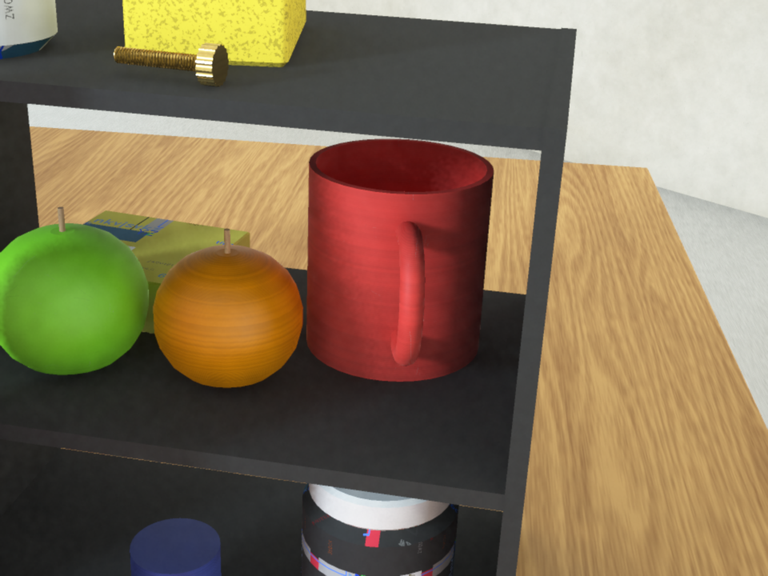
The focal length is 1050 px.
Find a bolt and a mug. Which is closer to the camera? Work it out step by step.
Bolt: at (202, 62), depth ~ 35.3 cm
Mug: at (370, 260), depth ~ 43.9 cm
Compare the depths: 35.3 < 43.9
Closer: bolt
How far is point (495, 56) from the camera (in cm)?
43.0
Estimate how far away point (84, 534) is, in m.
0.573
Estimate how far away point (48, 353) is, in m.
0.425
